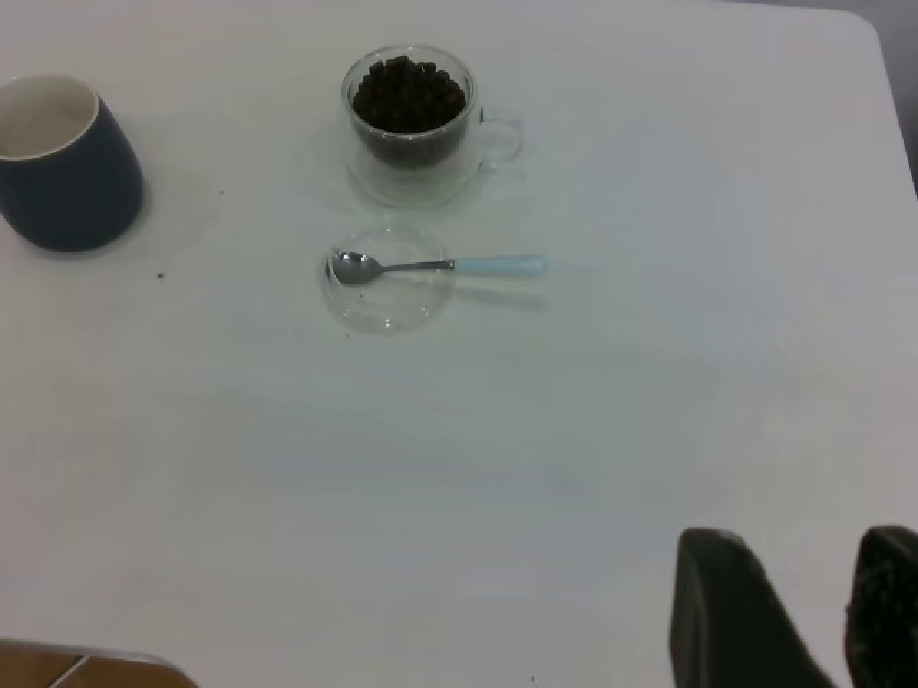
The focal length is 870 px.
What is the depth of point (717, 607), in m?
0.10
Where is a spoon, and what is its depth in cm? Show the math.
Position in the image: (355, 268)
Edges: (326, 268), (547, 268)
Span in pixels = 547 − 326 = 221 px
Real span ≈ 14.6 cm
Depth = focal length × real span ÷ span in pixels = 870 × 14.6 ÷ 221 = 57.5 cm
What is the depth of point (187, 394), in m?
0.53
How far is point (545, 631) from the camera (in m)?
0.46
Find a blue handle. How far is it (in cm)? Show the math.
Position in the image: (498, 265)
Edges: (455, 265), (547, 265)
Span in pixels = 547 − 455 = 92 px
Real span ≈ 6.1 cm
Depth = focal length × real span ÷ span in pixels = 870 × 6.1 ÷ 92 = 57.7 cm
